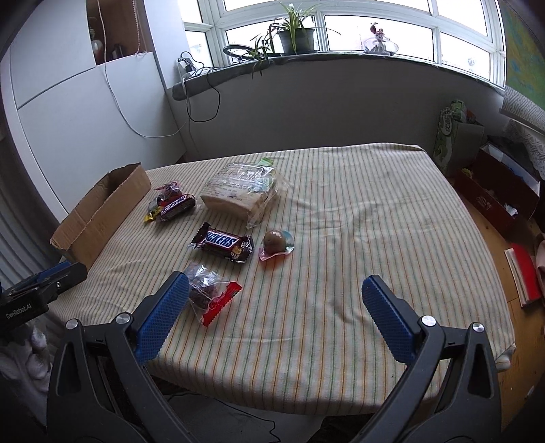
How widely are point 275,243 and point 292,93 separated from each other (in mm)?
633

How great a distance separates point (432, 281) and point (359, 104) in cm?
67.9

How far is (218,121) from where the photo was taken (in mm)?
765

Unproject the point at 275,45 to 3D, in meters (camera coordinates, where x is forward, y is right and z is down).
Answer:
(0.588, 0.006, -0.628)

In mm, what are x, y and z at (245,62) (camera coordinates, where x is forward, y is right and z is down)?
(653, -110, -592)

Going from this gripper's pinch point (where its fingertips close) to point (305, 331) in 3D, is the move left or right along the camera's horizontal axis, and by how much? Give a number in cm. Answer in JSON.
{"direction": "right", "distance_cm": 2.6}

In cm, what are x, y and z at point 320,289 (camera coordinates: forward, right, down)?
(19.3, 4.5, 7.3)

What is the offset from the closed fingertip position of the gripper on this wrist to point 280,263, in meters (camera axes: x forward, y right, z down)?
(0.095, 0.006, 0.016)

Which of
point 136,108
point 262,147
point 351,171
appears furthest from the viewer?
point 262,147

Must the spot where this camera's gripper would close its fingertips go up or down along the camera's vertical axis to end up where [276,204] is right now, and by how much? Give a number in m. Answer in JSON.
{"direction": "up", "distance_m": 0.051}

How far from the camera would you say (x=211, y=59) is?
1.13 m

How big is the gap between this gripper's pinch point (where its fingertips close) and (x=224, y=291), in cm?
8.7

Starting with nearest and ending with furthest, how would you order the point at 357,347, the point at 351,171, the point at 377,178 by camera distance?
the point at 357,347, the point at 377,178, the point at 351,171

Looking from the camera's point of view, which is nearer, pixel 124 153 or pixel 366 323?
pixel 366 323

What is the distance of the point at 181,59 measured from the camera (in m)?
0.71

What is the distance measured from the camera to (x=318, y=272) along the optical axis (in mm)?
207

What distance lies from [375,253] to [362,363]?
118 millimetres

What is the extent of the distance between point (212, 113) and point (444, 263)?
0.86 m

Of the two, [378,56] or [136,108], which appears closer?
[378,56]

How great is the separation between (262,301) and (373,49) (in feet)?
2.86

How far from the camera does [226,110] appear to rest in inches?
28.87

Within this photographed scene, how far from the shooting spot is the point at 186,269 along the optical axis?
21.0 centimetres

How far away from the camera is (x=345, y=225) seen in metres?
0.25

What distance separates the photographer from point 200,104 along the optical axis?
72.5cm

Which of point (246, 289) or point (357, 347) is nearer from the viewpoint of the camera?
point (357, 347)

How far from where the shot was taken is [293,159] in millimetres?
386

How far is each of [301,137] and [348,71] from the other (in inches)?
12.50
